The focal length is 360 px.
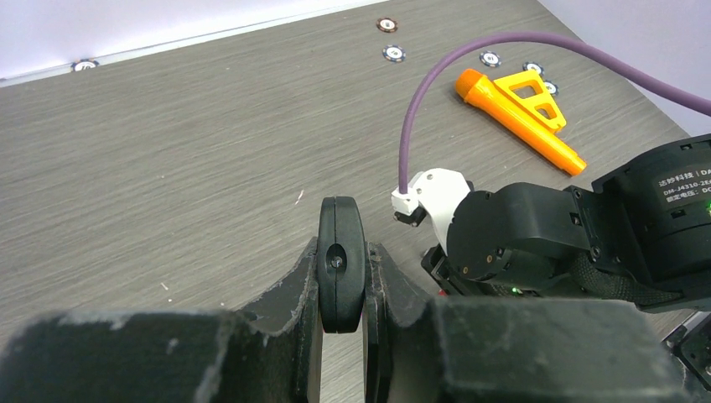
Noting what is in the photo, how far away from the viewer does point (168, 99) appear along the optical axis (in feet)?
1.71

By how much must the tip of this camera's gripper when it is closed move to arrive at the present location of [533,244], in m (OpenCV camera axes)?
(0.098, 0.004, 0.042)

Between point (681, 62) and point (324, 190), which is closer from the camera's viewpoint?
point (324, 190)

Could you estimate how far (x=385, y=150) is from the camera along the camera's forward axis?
530 millimetres

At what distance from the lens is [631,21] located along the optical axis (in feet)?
2.21

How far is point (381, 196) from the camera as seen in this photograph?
1.613 ft

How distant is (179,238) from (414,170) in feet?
1.05

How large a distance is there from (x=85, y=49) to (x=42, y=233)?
305 mm

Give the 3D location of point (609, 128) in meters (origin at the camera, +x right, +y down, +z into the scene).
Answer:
(0.439, -0.128, 0.619)

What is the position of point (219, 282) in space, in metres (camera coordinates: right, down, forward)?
(-0.154, 0.091, 0.409)

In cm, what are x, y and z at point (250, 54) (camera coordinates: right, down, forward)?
(-17.2, -24.2, 58.9)

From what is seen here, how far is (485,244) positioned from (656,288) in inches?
3.45

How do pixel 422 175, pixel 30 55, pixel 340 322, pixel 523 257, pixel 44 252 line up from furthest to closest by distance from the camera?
pixel 30 55, pixel 44 252, pixel 422 175, pixel 523 257, pixel 340 322

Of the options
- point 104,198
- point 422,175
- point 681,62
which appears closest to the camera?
point 422,175

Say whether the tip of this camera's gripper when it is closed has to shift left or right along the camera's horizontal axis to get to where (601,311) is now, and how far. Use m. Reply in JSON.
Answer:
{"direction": "right", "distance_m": 0.027}

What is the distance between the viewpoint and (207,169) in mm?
476

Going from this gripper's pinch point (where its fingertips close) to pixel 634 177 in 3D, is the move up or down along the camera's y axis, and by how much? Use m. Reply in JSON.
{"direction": "up", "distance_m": 0.032}

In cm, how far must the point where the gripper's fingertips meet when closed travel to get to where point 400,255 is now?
31.4

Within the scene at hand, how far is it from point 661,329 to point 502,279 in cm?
40.4

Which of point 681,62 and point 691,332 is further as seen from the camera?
point 681,62

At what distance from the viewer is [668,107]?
65.4 centimetres

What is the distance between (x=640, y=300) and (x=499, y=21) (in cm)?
69.0

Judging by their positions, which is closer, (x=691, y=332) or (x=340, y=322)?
(x=340, y=322)

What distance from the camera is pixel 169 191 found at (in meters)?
0.45

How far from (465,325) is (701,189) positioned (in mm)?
217

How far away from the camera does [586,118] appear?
0.62 meters

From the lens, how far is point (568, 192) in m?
0.21
